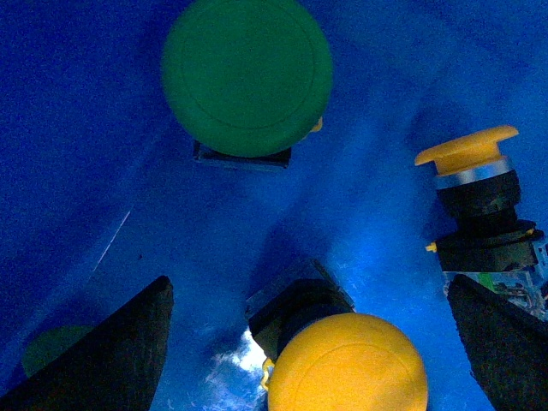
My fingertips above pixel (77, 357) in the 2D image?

yes

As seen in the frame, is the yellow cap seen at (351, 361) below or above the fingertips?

below

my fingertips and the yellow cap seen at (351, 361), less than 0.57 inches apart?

no

